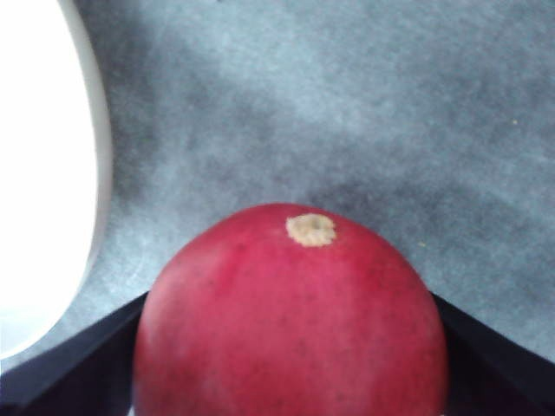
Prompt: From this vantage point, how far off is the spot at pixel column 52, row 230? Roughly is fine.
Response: 16 cm or so.

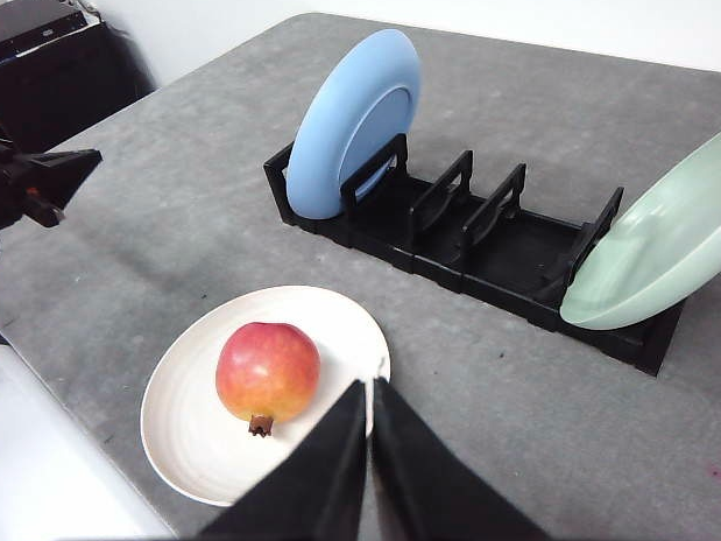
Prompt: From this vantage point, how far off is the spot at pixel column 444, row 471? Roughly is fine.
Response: 8 cm or so.

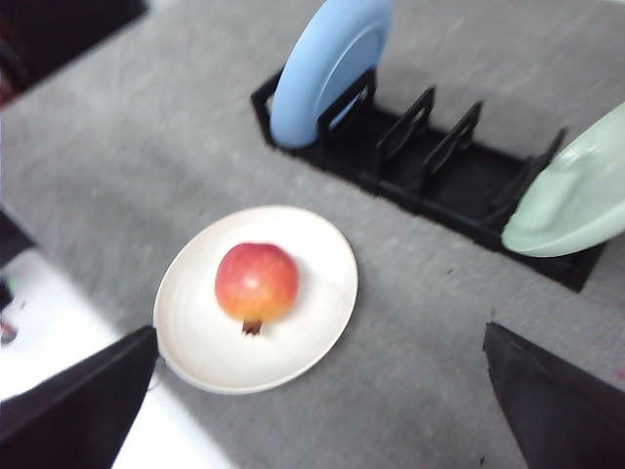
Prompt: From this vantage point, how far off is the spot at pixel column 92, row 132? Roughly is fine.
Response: 67 cm or so.

